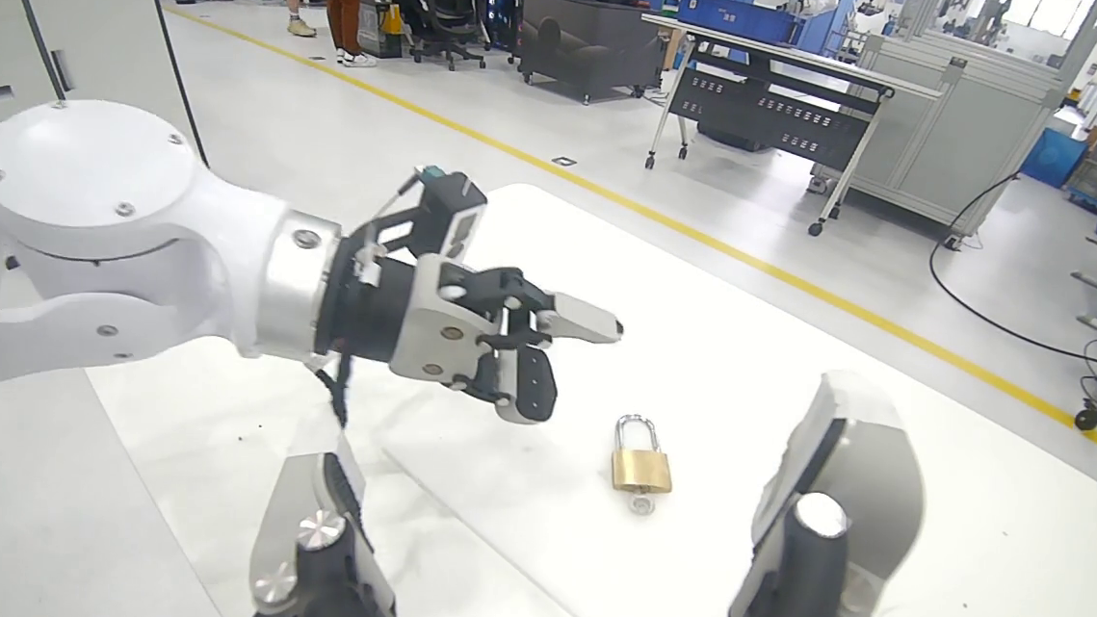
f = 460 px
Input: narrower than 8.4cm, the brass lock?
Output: Yes.
